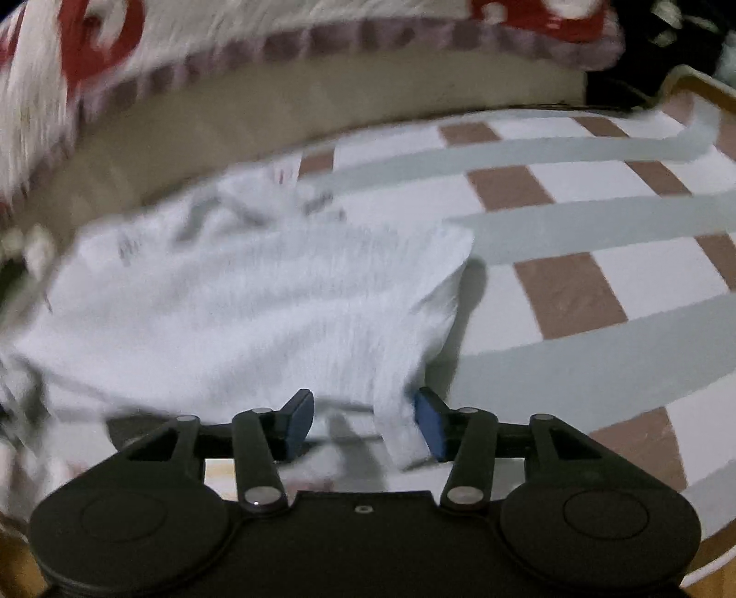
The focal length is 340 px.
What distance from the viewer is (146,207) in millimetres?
479

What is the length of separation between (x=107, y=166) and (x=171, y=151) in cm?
14.3

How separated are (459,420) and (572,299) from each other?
151mm

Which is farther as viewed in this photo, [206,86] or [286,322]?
[206,86]

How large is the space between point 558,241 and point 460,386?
0.468 feet

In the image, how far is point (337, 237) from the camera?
0.211 m

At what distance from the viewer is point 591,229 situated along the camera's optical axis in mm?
225

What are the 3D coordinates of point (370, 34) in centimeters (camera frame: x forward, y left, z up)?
(29.9, -0.9, 33.8)

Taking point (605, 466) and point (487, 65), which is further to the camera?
point (487, 65)

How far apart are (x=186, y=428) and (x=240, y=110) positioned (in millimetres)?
463

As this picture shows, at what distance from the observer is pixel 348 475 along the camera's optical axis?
0.166 metres

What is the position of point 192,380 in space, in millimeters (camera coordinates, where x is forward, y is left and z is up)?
(192, 105, -37)

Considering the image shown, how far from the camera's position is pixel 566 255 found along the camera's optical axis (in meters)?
0.216

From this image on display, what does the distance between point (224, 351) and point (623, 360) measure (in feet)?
0.794

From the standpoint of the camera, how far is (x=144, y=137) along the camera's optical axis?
1.310 ft

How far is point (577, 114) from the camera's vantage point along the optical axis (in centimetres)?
35.0

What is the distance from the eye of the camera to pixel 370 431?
0.173 metres

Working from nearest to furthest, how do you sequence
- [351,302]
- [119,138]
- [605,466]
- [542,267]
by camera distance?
1. [605,466]
2. [351,302]
3. [542,267]
4. [119,138]

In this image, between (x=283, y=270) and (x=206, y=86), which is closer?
(x=283, y=270)

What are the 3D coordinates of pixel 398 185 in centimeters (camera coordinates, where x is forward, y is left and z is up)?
(31.2, -3.5, 13.0)

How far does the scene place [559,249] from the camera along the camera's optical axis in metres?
0.221

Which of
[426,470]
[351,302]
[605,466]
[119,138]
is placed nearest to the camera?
[605,466]

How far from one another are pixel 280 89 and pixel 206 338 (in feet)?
1.186
